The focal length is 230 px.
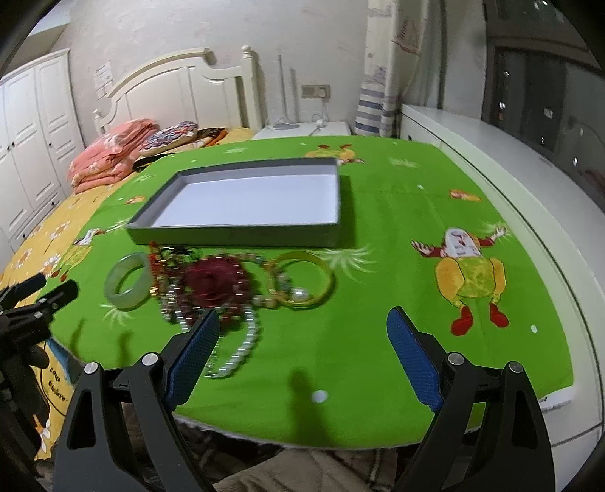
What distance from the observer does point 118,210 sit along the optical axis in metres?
0.368

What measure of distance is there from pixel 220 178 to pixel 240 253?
0.207 meters

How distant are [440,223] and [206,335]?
0.285 metres

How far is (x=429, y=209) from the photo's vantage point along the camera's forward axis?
285mm

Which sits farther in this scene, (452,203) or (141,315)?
(452,203)

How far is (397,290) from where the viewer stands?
19.9 centimetres

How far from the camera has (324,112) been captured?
124.6 centimetres

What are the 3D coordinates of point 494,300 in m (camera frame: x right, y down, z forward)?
(0.191, 0.051, 0.173)

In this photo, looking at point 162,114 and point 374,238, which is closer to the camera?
point 374,238

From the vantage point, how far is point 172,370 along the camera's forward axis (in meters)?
0.062

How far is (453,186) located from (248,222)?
34.0 centimetres

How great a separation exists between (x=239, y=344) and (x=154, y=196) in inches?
11.68

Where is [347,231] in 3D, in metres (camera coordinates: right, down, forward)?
(0.049, -0.021, 0.261)

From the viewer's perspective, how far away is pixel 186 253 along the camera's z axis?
21.8 cm

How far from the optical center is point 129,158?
106.1cm

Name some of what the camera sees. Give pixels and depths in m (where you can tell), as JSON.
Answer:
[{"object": "gold bangle", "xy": [325, 273]}, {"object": "white counter", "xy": [529, 159]}, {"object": "pearl strand", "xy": [242, 348]}, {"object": "pale green jade bangle", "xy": [114, 291]}, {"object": "shallow grey tray", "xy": [242, 238], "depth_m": 0.251}]

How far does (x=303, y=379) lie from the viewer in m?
0.149

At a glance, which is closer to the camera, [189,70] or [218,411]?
[218,411]
